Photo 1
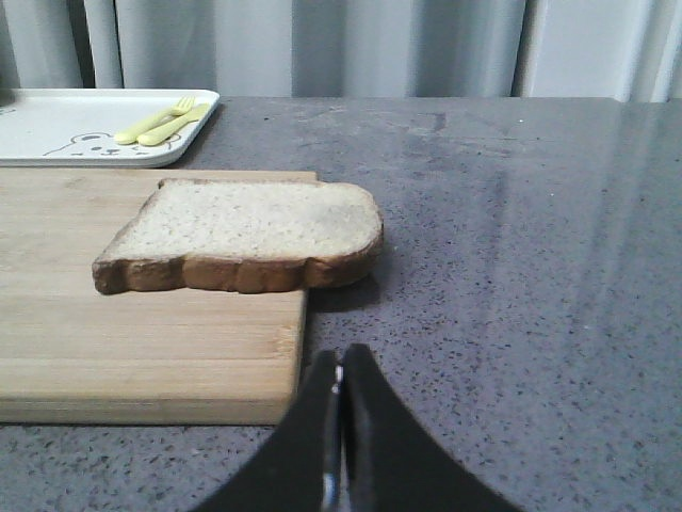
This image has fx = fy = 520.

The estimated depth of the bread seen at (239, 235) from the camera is 27.5 cm.
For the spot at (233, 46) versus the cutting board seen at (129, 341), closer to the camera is the cutting board seen at (129, 341).
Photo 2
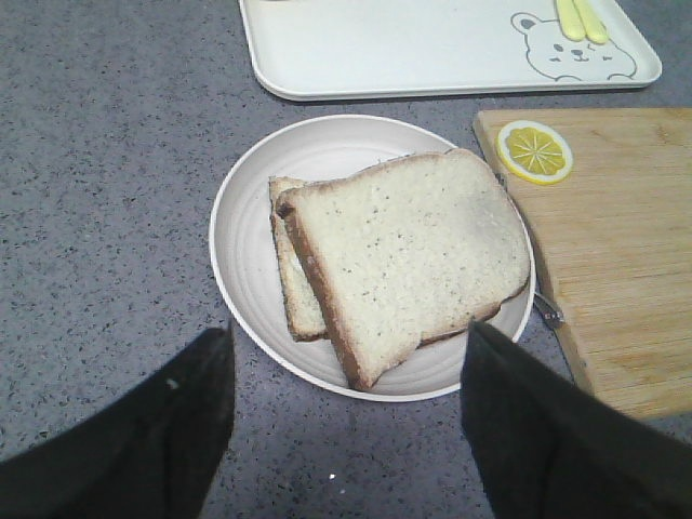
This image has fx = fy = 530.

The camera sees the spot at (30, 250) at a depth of 30.4 cm.
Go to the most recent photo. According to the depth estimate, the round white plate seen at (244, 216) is 33.3 cm from the camera.
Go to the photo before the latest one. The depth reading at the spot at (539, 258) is 32.0 cm.
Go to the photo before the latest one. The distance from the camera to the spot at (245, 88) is 73.5 cm.
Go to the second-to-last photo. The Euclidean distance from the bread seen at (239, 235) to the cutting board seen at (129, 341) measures 7.8 cm.
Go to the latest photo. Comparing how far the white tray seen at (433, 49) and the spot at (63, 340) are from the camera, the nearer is the spot at (63, 340).
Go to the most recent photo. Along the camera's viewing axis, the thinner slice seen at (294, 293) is 30.0 cm out.
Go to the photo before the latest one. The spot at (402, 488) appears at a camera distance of 6.4 cm.
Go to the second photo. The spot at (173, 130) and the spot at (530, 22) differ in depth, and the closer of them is the spot at (173, 130).
